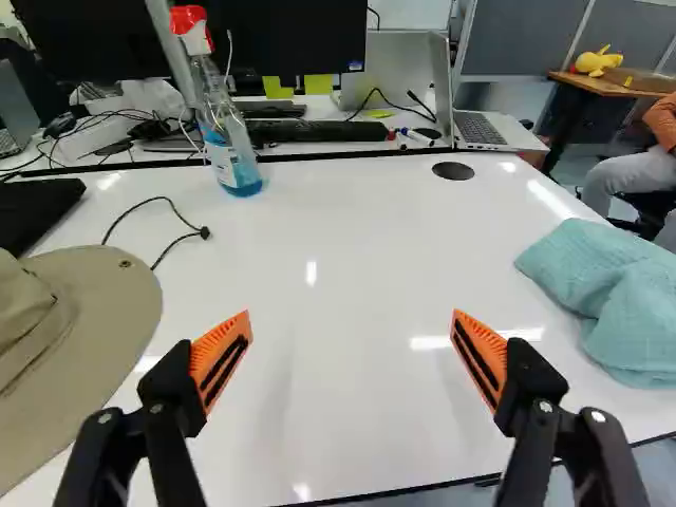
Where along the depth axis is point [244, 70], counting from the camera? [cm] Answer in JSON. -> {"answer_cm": 55.7}
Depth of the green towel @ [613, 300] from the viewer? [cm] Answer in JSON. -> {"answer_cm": 23.7}
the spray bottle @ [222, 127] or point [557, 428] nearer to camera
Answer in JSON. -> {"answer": "point [557, 428]"}
